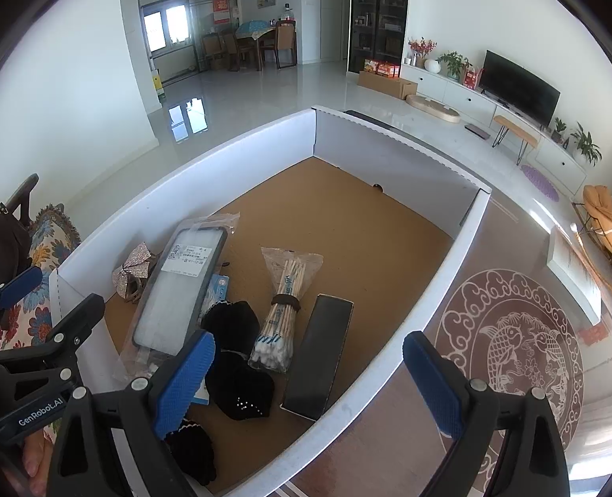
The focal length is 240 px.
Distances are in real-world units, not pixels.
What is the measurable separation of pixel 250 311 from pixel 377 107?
2.466 metres

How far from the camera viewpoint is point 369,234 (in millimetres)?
329

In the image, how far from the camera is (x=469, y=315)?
9.95 inches

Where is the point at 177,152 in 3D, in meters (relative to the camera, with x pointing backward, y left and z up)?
(-1.595, 0.987, 0.756)

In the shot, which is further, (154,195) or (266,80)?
(266,80)

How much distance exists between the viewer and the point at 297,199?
37.1 centimetres

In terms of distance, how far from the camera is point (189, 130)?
1.853 metres

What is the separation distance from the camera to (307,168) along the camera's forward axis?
0.420 m

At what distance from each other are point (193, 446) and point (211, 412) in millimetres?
44

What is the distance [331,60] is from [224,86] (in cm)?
220.2

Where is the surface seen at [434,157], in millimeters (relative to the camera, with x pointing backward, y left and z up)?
(-282, -173, 127)

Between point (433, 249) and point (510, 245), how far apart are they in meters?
0.182

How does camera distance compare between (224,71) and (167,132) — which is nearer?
(167,132)

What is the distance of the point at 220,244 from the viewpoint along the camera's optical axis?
0.864 feet

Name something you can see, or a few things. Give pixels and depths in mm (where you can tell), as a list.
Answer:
- rhinestone bow (132, 265): 240 mm
- white book (576, 270)
- white cardboard box (192, 178): 289 mm
- long black box (323, 349): 181 mm
- bagged phone case (176, 293): 224 mm

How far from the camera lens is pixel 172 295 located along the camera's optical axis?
0.728ft

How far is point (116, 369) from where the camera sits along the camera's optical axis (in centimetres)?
17.6

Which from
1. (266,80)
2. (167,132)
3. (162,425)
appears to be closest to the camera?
(162,425)
